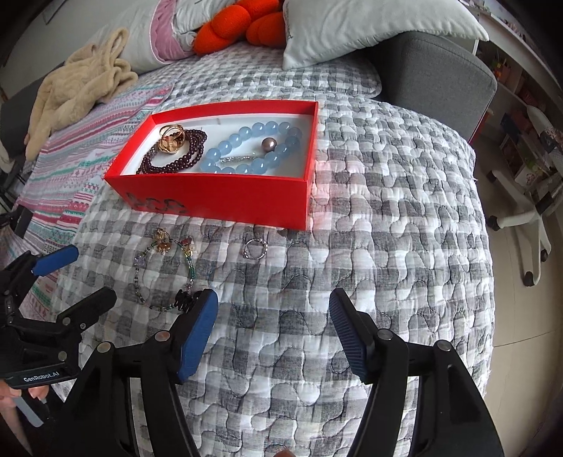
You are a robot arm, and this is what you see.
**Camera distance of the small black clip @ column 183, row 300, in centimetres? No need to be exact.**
Approximately 13 cm.

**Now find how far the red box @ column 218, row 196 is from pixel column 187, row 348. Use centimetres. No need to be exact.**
Just about 10 cm.

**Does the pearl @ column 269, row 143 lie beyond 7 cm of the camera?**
Yes

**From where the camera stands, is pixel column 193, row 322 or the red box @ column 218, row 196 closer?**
That's pixel column 193, row 322.

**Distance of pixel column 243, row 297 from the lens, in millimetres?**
I'd estimate 147 mm.

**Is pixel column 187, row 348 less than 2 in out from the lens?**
No

